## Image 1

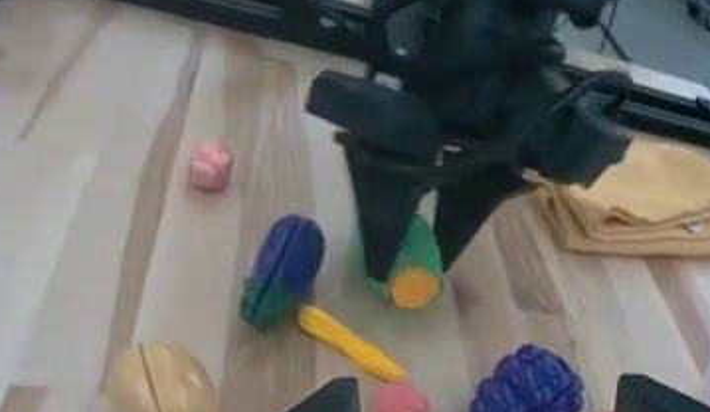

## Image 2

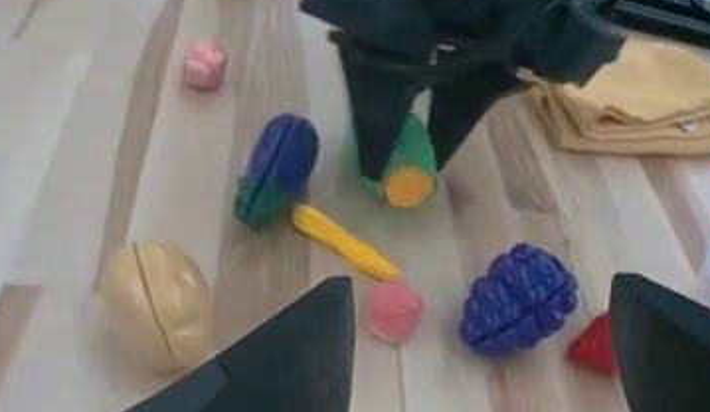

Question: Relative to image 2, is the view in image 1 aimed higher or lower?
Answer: Higher.

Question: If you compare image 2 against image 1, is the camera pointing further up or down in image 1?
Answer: Up.

